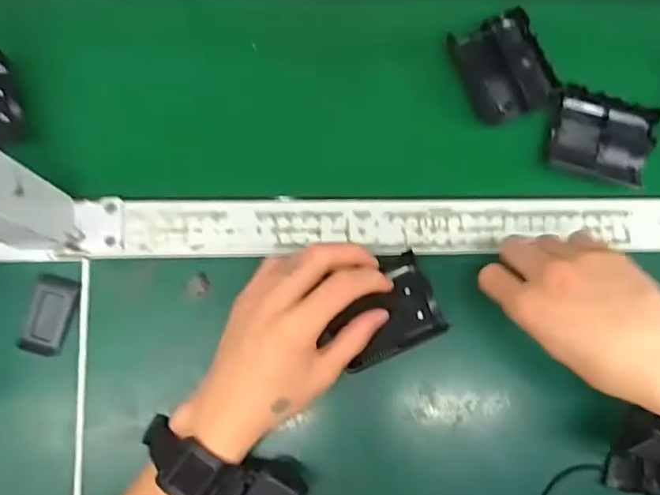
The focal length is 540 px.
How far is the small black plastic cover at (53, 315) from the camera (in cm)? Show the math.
Opposite edges: (62, 277), (38, 355)
Real size ≈ 5.8 cm
Size in the image = sqrt((62 - 38)^2 + (355 - 277)^2) = 82 px
Depth = focal length * real size / size in the image = 540 * 5.8 / 82 = 38.2 cm
